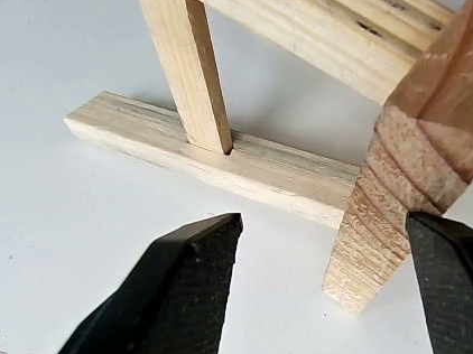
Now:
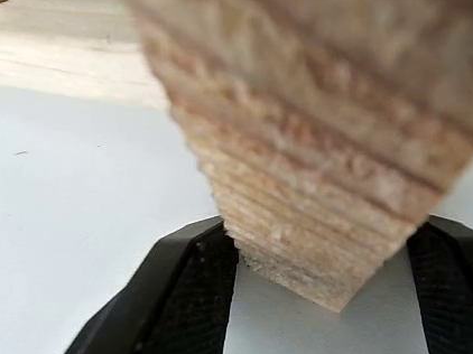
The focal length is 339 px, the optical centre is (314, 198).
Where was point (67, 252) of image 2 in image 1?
hidden
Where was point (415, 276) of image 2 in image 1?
on the gripper
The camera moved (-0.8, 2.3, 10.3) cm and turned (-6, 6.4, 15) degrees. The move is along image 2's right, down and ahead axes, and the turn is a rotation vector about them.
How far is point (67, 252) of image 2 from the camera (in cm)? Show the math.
Match in image 1: hidden, so can't triangulate
Estimated depth ≈ 10.2 cm
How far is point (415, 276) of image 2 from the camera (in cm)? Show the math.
Match in image 1: it moves with the camera, so can't triangulate
Estimated depth ≈ 8.0 cm
